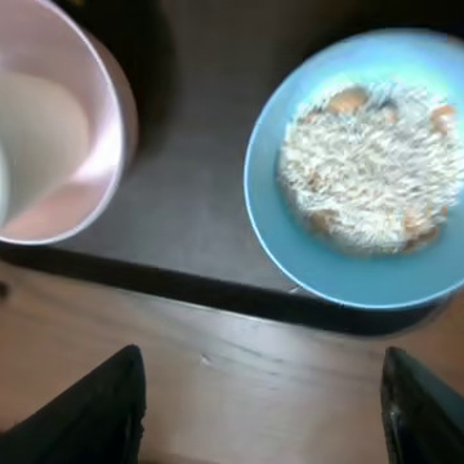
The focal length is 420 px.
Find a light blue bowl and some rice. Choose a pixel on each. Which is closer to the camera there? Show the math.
Light blue bowl: pixel (418, 57), depth ≈ 17.0 cm
Rice: pixel (374, 156), depth ≈ 21.2 cm
Comparison: 17.0 < 21.2
Closer: light blue bowl
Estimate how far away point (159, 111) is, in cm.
22.7
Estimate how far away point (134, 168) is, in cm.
24.0
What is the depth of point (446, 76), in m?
0.174
